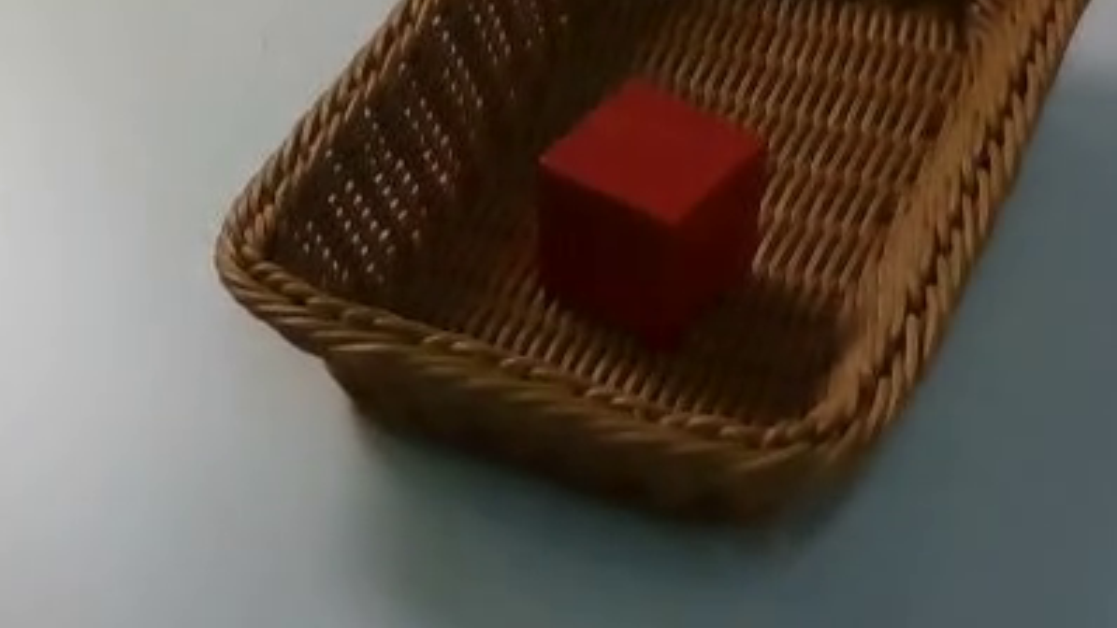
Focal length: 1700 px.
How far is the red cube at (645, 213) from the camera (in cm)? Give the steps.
Physical size ≈ 6.9 cm
Edge pixels: (596, 318), (695, 110)
Size in the image = √((695 − 596)² + (318 − 110)²) = 230 px
Depth = focal length × physical size ÷ size in the image = 1700 × 6.9 ÷ 230 = 51.0 cm
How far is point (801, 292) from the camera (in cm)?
53.9
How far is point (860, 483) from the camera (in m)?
0.49
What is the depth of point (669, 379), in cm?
52.2
